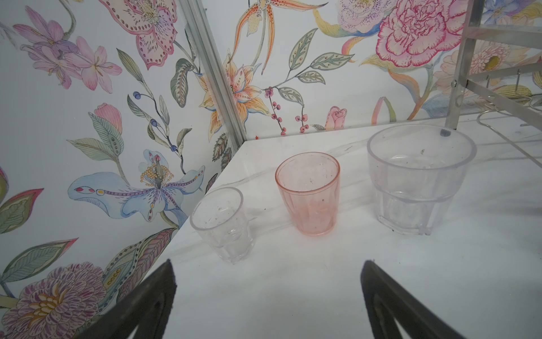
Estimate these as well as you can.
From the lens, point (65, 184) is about 24 centimetres away.
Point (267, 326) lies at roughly 18 centimetres from the camera.
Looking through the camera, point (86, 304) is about 25 centimetres away.
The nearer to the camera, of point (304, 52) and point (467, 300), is point (467, 300).
